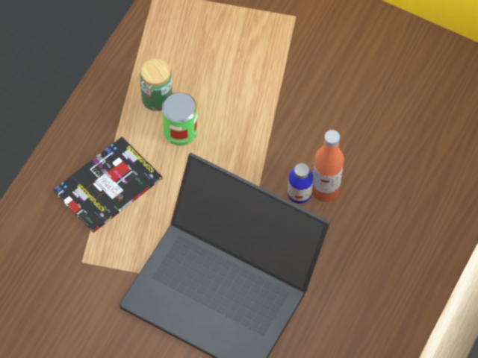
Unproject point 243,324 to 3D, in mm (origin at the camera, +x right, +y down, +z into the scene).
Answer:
(10, 296, 3346)

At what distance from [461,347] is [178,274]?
29.30 inches

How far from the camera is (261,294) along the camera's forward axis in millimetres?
3377

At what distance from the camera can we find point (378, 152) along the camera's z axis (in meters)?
3.552

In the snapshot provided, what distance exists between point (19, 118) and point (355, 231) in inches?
56.29

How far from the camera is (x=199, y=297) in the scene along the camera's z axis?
3373 mm

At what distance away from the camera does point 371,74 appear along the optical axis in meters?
3.645

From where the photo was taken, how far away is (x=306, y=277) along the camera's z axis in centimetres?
335.7

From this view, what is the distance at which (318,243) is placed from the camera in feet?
10.815

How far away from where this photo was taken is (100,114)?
358.7 centimetres

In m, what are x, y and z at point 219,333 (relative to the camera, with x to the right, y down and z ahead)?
(-0.039, 0.315, 3.337)

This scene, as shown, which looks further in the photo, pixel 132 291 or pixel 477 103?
pixel 477 103

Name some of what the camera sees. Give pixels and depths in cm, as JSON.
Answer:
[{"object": "bottle", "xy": [300, 183], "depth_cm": 342.1}, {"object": "book", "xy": [107, 184], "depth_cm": 349.3}]

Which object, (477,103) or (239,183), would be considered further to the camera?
(477,103)

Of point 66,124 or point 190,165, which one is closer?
point 190,165

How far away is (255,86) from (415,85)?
1.160 ft

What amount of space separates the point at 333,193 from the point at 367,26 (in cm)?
45.1

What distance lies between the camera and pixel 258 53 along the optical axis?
3.665m
